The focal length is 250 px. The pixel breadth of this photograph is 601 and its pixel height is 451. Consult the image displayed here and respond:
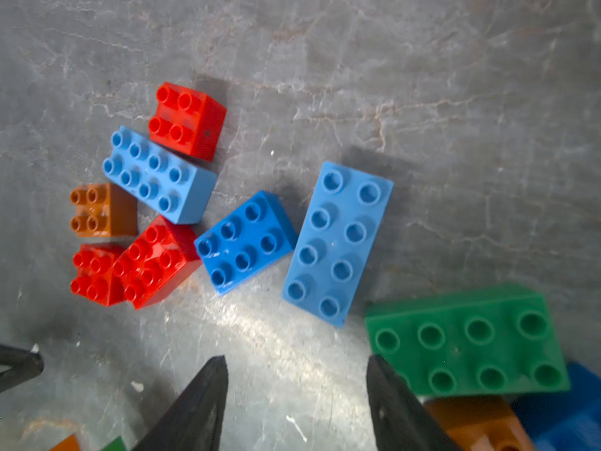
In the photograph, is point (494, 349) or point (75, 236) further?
point (75, 236)

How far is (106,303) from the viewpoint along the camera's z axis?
6.12 inches

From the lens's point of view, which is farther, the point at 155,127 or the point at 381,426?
the point at 155,127

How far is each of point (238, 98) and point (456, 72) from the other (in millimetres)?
113

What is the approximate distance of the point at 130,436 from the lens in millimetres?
176

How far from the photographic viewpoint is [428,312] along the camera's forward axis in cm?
10.1

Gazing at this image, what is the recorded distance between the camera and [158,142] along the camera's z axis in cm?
14.3

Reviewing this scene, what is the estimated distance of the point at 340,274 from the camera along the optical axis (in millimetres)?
111

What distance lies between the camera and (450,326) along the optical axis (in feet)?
0.322

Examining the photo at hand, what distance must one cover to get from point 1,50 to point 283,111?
28.7 cm

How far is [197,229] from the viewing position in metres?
0.157

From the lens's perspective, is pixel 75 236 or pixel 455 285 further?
pixel 75 236

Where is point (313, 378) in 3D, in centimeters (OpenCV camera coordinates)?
(0.7, 7.6, 13.6)

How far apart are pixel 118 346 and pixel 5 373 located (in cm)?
7.2

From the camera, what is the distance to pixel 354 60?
12.8 centimetres

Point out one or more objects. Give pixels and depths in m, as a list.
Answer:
- green brick (465, 339): 0.096 m

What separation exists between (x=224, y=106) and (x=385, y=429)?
16.3 cm

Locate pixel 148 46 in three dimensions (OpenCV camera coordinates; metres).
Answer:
(-0.104, -0.114, 0.169)
